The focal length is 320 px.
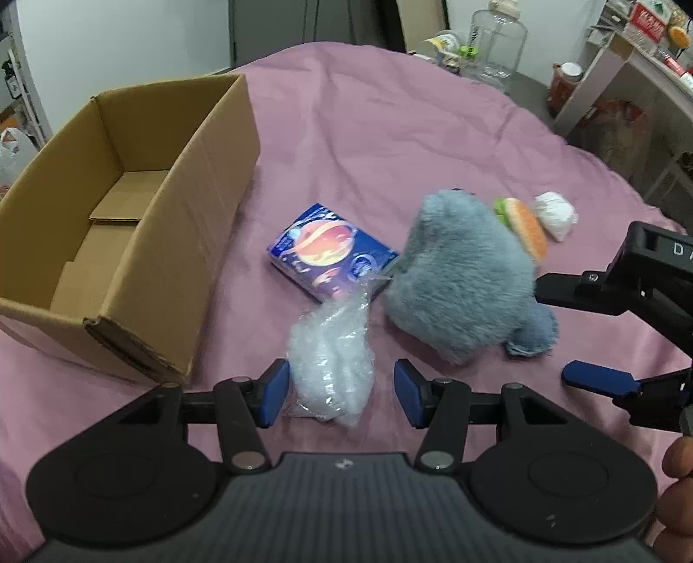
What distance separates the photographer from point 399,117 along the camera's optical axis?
1.096 ft

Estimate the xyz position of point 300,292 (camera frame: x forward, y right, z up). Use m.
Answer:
(0.209, -0.028, -0.002)

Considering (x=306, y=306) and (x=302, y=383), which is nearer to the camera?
(x=302, y=383)

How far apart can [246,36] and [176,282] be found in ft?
5.079

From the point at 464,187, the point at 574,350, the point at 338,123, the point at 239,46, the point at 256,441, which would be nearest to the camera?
the point at 256,441

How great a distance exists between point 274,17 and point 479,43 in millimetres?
970

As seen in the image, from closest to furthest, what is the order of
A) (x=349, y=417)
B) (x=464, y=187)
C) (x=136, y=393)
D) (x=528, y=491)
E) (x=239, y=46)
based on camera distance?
1. (x=528, y=491)
2. (x=349, y=417)
3. (x=136, y=393)
4. (x=464, y=187)
5. (x=239, y=46)

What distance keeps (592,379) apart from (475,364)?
0.280 ft

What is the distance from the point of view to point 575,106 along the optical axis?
1.447ft

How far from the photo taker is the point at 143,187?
9.55 inches

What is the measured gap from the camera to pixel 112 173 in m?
0.240

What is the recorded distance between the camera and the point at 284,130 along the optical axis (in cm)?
30.2

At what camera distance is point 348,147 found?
0.965ft

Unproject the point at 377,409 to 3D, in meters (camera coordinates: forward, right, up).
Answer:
(0.168, 0.019, -0.066)

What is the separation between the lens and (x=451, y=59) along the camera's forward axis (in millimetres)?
548

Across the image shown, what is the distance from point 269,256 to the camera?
212mm

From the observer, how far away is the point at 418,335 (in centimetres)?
16.6

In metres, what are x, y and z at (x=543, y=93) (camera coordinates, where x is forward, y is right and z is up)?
(0.610, 0.523, 0.515)

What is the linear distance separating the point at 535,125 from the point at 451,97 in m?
0.135

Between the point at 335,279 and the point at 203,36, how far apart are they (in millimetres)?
1526

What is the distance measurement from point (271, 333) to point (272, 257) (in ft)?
0.162

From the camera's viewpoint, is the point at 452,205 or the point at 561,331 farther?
the point at 561,331

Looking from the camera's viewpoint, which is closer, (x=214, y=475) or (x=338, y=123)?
(x=214, y=475)
